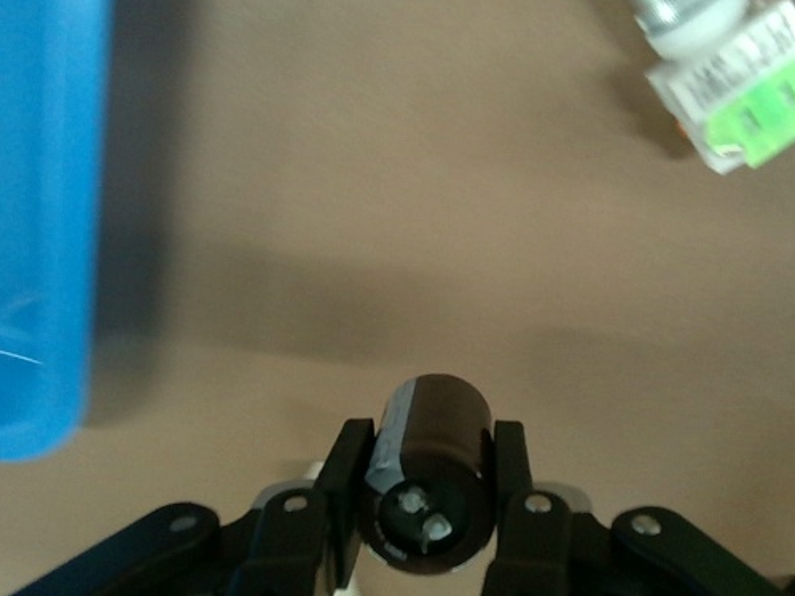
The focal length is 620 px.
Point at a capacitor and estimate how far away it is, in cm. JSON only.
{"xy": [427, 493], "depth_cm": 13.2}
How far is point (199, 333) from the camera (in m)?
0.23
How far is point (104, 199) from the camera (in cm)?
21.1
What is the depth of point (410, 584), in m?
0.27
